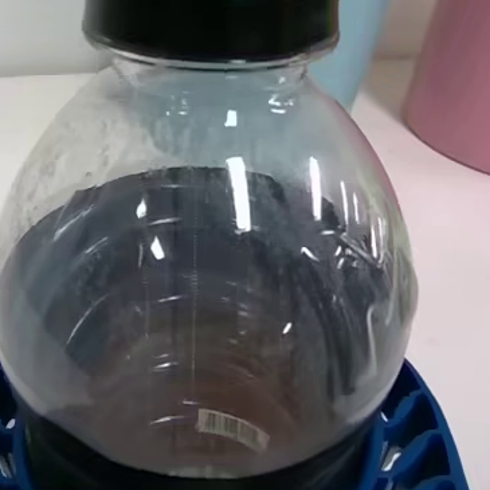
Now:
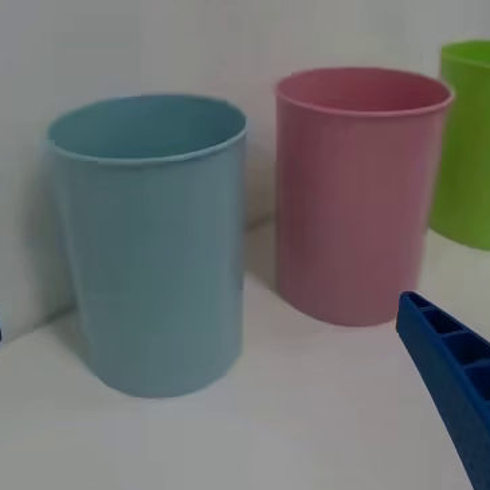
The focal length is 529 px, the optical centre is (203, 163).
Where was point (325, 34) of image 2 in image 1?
out of view
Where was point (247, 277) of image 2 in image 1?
[366, 98]
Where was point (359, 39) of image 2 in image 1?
out of view
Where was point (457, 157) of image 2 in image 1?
out of view
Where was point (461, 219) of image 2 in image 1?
out of view
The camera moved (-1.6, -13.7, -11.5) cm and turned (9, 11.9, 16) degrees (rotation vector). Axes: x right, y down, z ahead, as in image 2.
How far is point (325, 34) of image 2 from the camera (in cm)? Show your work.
In image 1: out of view, so can't triangulate
Depth ≈ 66.7 cm
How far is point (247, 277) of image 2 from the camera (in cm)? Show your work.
In image 1: (366, 98)
Lens distortion: small
Without the rotation = (366, 98) rotated by (-9, -11.9, -16) degrees = (240, 156)
Disparity in y = 156 − 277 = -121 px
Pixels from centre = 156 − 163 = -7 px
Depth = (focal length × move down − pixels from centre × move ahead) ÷ disparity = (529 × (-13.7) − (-7) × (-11.5)) ÷ (-121) = (-7247.3 − 80.5) ÷ (-121) = -7327.8 ÷ (-121) = 60.6 cm
